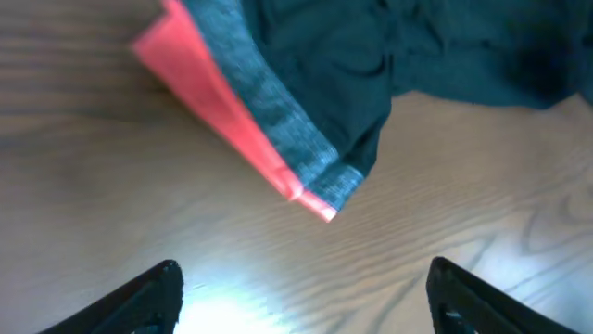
quick q: the waistband at (249,102) under 0.18 m from the cam?
No.

What depth would a depth sensor at the camera report for the surface at (356,15)? (in meters) Tell me briefly.
Estimated at 0.278 m.

the surface at (257,229) or the surface at (94,263) nearer to camera
Tell me briefly.
the surface at (94,263)

Which has the larger depth value, the surface at (426,51) or the surface at (136,31)? Tell me briefly.
I'd go with the surface at (426,51).

Quick one: depth of the surface at (337,197)? (in meters) Tell me briefly.
Approximately 0.248 m.

What distance separates the surface at (26,295) from the camera? (in meters) Tell me briefly.
Estimated at 0.167 m.

